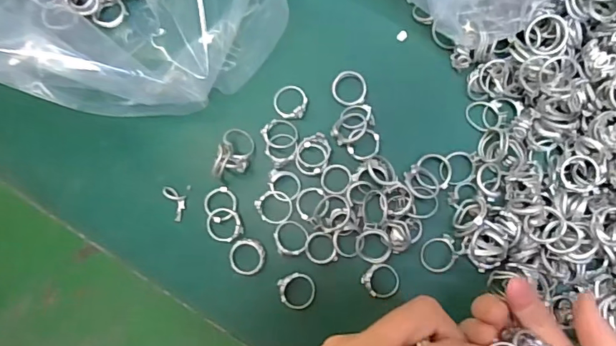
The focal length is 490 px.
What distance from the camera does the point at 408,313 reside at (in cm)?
21.8

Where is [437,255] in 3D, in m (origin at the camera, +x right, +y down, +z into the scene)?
(0.079, 0.051, 0.298)

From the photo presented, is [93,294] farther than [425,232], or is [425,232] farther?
[93,294]

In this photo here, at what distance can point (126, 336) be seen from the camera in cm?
106.7

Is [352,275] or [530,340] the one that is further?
[352,275]

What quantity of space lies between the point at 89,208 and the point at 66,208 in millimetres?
16

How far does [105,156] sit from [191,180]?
6.0 cm

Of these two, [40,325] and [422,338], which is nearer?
[422,338]

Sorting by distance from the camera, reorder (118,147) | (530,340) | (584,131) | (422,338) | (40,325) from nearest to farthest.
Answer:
(422,338) < (530,340) < (584,131) < (118,147) < (40,325)

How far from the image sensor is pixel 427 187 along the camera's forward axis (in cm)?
30.1

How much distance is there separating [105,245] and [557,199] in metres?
0.282

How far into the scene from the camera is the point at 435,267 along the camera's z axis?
0.298m

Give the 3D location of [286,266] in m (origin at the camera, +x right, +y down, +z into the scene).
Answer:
(-0.013, 0.058, 0.305)

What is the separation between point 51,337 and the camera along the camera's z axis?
1065 mm

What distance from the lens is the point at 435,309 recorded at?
22.1 centimetres

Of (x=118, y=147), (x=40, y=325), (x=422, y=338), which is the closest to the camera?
(x=422, y=338)

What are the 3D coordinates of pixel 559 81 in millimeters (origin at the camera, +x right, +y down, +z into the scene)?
(144, -52, 282)

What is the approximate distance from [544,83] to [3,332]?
3.838ft

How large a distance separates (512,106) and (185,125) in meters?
0.208

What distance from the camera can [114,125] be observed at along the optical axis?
12.91 inches

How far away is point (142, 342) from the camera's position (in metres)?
1.059

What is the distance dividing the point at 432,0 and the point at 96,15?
0.220 m

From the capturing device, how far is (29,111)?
32.8 centimetres
